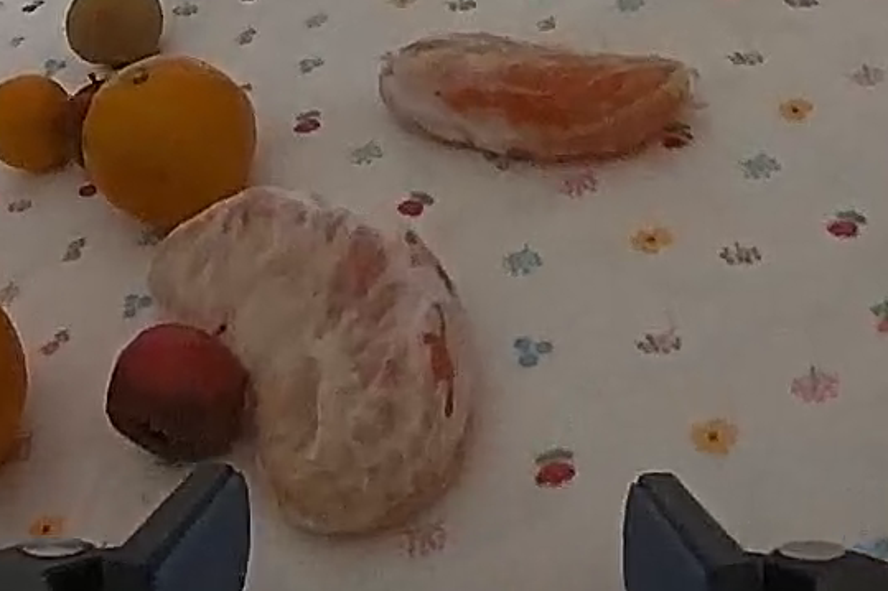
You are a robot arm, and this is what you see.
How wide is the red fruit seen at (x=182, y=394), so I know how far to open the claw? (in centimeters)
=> 2.5 cm
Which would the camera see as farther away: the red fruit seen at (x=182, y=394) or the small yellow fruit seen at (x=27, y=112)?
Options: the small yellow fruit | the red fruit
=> the small yellow fruit
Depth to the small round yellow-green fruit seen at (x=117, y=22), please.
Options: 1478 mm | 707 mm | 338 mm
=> 338 mm
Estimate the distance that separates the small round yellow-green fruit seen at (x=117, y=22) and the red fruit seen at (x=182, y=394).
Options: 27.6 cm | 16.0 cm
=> 16.0 cm
